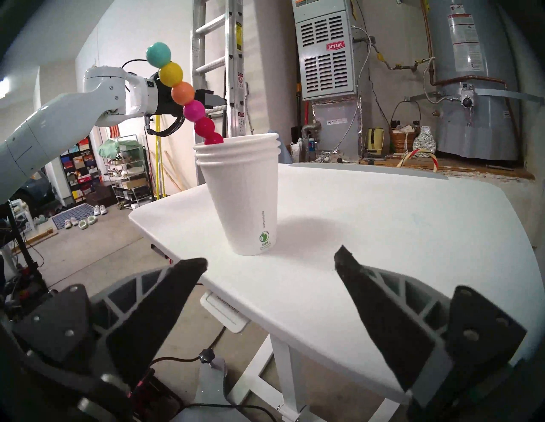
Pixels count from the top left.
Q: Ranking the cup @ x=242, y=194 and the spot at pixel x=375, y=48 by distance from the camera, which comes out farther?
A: The spot at pixel x=375, y=48.
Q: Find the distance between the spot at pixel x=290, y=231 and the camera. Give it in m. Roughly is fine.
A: About 0.27m.
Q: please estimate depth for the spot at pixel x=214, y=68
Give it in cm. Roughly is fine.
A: About 134cm.
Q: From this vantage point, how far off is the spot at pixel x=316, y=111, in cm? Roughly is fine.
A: About 151cm.
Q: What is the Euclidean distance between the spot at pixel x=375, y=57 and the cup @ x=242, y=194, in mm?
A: About 2094mm.
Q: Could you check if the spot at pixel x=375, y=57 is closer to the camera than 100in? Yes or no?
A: Yes.
